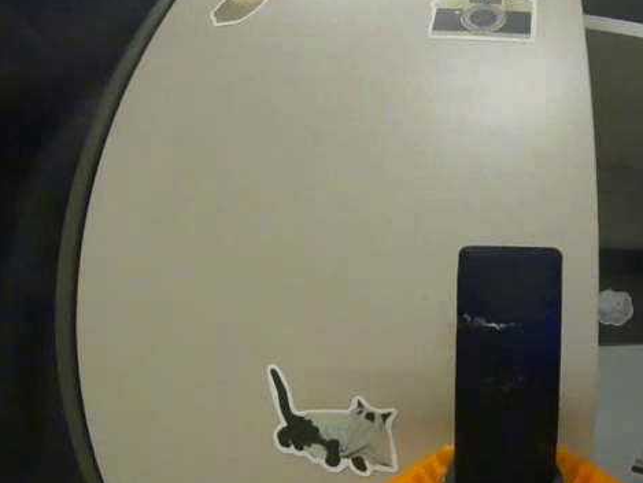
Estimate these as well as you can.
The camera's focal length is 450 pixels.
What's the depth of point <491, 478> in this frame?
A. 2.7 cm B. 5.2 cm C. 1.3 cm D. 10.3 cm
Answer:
D
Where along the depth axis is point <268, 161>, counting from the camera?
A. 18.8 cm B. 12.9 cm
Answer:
A
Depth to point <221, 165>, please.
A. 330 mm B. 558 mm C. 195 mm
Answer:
C
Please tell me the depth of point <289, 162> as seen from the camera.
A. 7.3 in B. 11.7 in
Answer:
A
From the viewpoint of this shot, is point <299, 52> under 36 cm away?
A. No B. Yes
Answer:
B
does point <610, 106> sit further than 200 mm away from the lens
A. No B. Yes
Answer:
B
